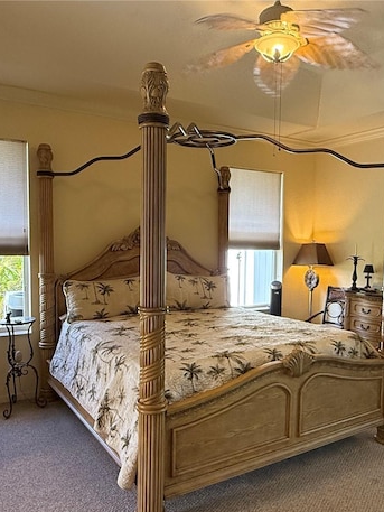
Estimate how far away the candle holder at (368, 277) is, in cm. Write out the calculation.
Endpoints: (368, 263), (368, 290)
Actual size: about 28.9 cm
Size in pixels = 290 - 263 = 27 px
Focal length: about 430 px
Depth = focal length * actual size / size in pixels = 430 * 28.9 / 27 = 460.3 cm
